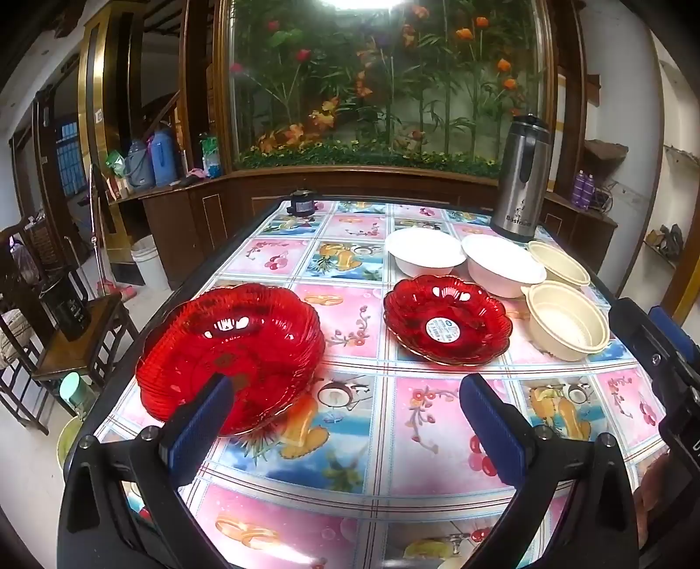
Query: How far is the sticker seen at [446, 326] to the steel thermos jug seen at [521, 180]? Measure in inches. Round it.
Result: 16
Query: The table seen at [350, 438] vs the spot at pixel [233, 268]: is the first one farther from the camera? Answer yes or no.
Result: No
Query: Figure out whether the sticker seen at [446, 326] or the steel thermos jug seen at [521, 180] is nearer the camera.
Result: sticker
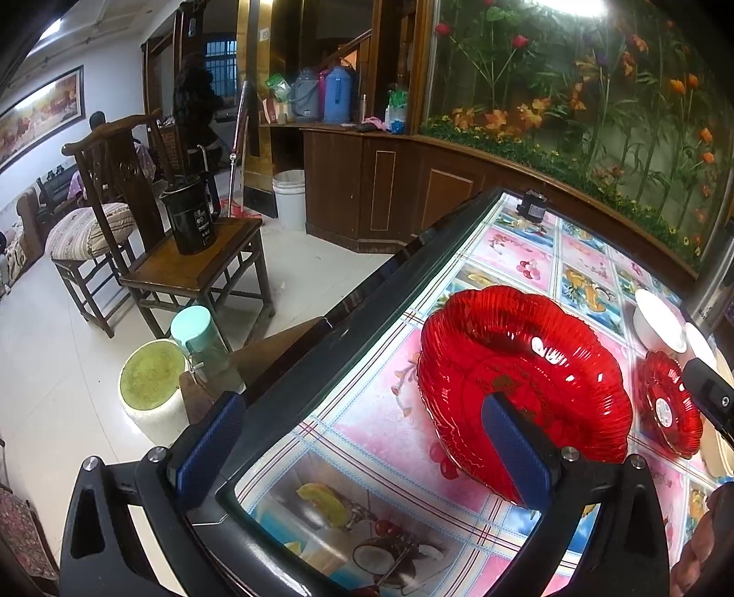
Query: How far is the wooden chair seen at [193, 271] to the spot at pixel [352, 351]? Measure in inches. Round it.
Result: 27
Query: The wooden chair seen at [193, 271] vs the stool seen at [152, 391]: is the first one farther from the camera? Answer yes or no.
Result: Yes
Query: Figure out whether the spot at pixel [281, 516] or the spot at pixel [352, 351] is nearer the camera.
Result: spot at pixel [281, 516]
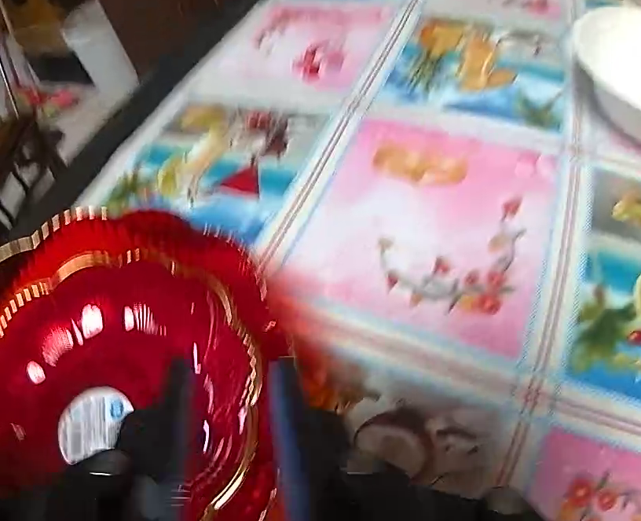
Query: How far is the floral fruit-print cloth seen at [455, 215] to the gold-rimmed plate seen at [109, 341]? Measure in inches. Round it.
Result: 7
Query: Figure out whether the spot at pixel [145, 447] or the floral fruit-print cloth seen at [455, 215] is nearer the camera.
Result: spot at pixel [145, 447]
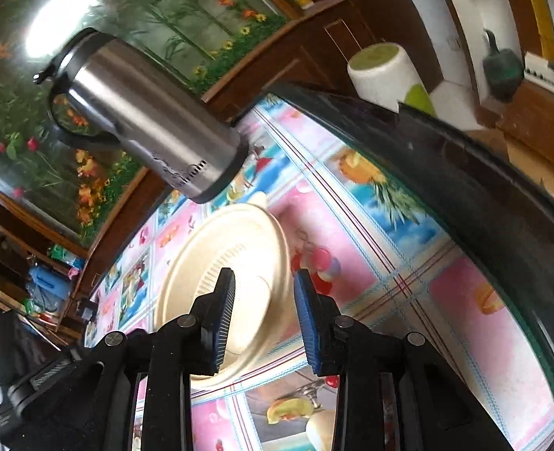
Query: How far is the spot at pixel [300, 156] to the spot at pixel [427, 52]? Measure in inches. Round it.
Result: 51
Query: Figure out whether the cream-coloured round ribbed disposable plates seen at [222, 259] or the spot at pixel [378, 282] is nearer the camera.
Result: spot at pixel [378, 282]
